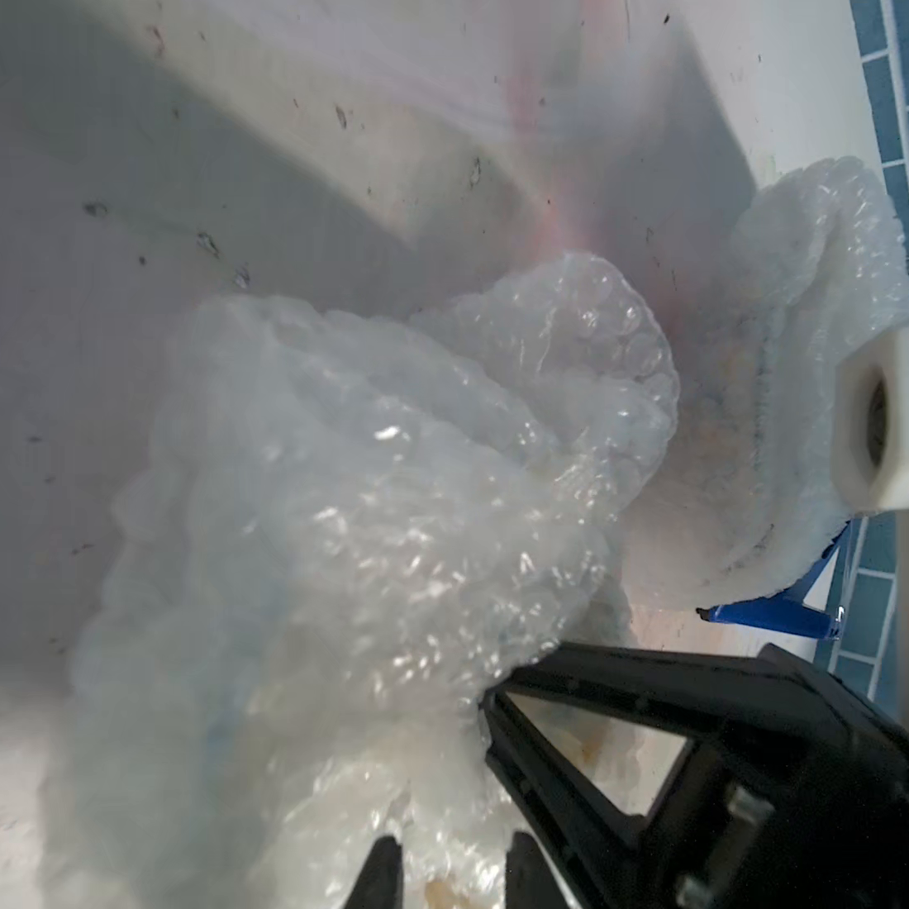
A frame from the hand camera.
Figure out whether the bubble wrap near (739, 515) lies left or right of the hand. It's right for the bubble wrap near (739, 515).
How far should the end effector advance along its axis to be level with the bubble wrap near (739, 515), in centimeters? Still 13.3 cm.
